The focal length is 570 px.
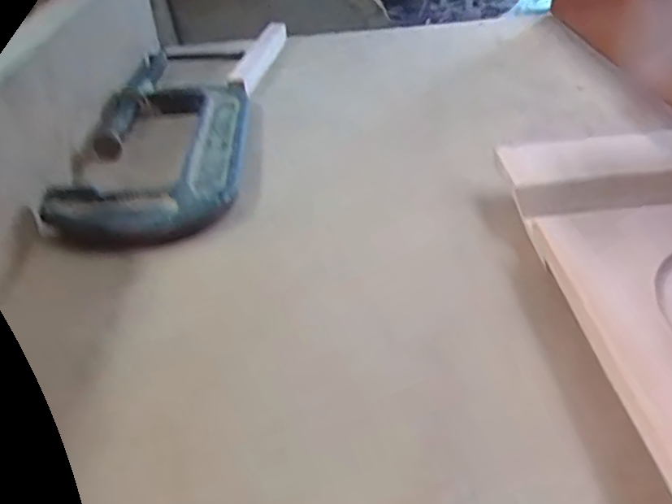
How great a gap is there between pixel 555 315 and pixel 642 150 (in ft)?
0.395

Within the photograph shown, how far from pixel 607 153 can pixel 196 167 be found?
0.921ft

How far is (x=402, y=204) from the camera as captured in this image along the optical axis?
381 millimetres

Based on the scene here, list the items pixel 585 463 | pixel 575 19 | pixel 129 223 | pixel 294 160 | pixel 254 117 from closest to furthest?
pixel 585 463 < pixel 129 223 < pixel 294 160 < pixel 254 117 < pixel 575 19

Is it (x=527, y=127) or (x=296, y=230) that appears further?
(x=527, y=127)

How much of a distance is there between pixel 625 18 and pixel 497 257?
56.6 centimetres

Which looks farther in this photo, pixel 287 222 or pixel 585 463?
pixel 287 222

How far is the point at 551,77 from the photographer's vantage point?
20.99 inches

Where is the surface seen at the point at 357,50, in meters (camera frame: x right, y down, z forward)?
(0.024, -0.227, 0.649)

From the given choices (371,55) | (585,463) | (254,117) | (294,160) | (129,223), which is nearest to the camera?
(585,463)

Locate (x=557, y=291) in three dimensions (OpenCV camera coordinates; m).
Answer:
(0.116, 0.021, 0.303)

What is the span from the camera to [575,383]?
25.8cm

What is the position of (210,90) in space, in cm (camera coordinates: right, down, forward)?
(-11.6, -14.9, 53.0)

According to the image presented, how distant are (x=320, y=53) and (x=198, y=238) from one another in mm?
356

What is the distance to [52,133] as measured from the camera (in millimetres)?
408

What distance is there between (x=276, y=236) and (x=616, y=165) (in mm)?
204

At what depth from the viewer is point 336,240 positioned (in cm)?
36.4

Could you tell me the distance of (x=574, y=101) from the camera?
0.482 m

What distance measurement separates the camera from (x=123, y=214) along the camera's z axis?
0.373 meters

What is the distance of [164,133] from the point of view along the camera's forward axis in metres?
0.518

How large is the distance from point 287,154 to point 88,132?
161mm

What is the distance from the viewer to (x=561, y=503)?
0.214 metres

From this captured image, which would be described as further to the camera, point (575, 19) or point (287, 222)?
point (575, 19)
